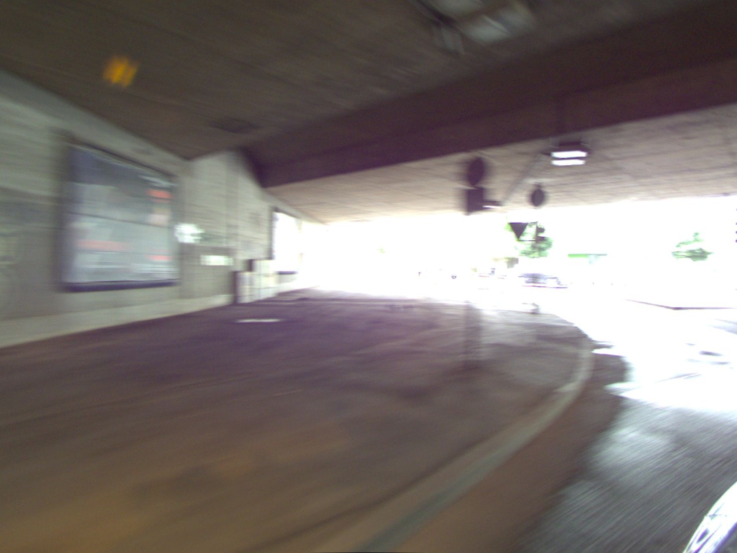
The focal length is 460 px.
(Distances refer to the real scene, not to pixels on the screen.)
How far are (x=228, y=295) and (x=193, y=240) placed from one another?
2852 millimetres

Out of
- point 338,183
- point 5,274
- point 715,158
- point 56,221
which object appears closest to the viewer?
point 5,274

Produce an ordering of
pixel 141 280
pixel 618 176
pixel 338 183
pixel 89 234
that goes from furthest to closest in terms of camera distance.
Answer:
pixel 338 183 > pixel 618 176 > pixel 141 280 > pixel 89 234

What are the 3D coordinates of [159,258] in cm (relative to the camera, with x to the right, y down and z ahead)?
(-517, -43, 1128)

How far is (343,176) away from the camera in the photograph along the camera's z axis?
15.8 metres

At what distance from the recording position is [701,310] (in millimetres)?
15687

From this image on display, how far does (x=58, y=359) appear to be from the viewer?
21.2 feet

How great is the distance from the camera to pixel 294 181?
16991 mm

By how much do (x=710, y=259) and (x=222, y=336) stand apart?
41016mm

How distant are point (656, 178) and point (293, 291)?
14997mm

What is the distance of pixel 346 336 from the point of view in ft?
29.0

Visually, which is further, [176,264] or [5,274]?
[176,264]

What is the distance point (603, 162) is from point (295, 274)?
1499 centimetres

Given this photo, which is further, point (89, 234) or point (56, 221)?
point (89, 234)

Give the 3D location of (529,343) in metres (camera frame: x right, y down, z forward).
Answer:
(3.01, 1.20, 8.57)

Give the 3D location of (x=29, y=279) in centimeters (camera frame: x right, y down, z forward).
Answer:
(-569, 5, 768)

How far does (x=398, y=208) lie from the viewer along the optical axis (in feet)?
75.4

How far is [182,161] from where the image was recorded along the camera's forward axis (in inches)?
493

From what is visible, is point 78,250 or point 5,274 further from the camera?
point 78,250

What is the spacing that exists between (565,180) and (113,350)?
555 inches

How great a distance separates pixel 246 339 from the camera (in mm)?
8219

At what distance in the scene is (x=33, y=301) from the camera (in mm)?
7775

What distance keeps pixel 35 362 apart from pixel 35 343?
1.77 metres
